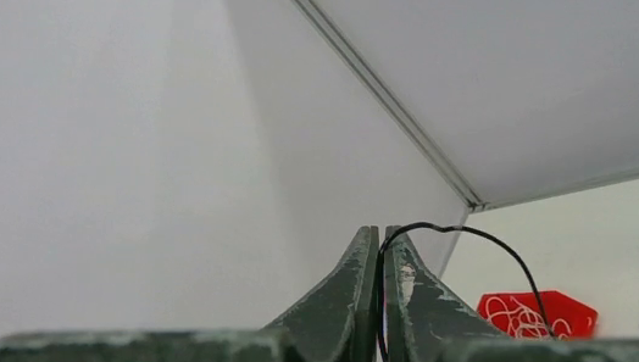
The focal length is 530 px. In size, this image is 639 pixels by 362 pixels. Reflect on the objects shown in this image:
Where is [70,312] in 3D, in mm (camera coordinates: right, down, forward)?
(-327, 174, 749)

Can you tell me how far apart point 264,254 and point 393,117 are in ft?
1.472

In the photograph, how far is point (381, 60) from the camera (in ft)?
3.626

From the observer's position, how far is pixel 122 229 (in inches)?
31.86

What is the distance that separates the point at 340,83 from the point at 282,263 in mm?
406

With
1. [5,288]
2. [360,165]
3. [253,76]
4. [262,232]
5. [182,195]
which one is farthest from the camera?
[360,165]

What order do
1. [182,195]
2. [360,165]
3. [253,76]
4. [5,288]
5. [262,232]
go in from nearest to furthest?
[5,288] < [182,195] < [262,232] < [253,76] < [360,165]

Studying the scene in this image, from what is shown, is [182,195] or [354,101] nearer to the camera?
[182,195]

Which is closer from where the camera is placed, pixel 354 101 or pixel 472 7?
pixel 472 7

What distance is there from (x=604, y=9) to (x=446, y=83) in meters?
0.341

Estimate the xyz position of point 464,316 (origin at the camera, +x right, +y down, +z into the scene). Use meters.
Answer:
(0.023, 0.021, 0.082)

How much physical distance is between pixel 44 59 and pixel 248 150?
1.083 feet

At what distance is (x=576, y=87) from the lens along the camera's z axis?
0.911 metres

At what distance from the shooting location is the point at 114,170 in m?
0.824

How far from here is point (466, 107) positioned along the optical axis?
3.532 ft

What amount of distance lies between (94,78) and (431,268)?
740 mm

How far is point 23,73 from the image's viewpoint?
790mm

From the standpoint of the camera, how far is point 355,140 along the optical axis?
1096 millimetres

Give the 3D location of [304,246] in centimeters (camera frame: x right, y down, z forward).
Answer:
(-2.4, 11.8, 96.8)

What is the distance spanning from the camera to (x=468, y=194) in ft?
4.080

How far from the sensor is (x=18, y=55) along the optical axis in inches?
31.13

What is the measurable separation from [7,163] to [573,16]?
87.1 cm

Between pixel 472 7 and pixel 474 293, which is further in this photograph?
pixel 474 293
